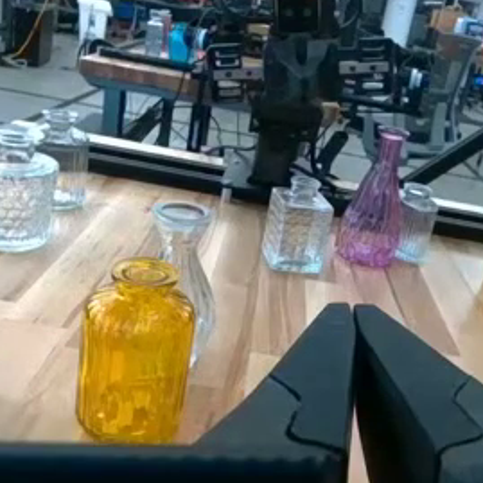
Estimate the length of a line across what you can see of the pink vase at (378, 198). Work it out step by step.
Physical size ≈ 14.8 cm
Endpoints: (362, 264), (396, 129)
Size in pixels = √((396 - 362)² + (264 - 129)²) = 139 px
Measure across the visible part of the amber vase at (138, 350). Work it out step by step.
Physical size ≈ 5.7 cm
Endpoints: (81, 344), (188, 356)
Size in pixels = √((188 - 81)² + (356 - 344)²) = 108 px
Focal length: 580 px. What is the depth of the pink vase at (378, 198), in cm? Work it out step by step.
Distance from the camera = focal length · physical size / size in pixels = 580 · 14.8 / 139 = 61.8 cm
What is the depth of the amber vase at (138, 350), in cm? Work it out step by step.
Distance from the camera = focal length · physical size / size in pixels = 580 · 5.7 / 108 = 30.6 cm
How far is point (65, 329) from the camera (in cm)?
41.7
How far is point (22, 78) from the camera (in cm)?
471.6
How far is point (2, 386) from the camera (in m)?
0.349
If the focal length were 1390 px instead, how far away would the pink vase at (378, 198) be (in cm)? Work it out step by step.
Distance from the camera = focal length · physical size / size in pixels = 1390 · 14.8 / 139 = 148.0 cm
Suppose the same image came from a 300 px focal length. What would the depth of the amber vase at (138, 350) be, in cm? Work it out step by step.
Distance from the camera = focal length · physical size / size in pixels = 300 · 5.7 / 108 = 15.8 cm
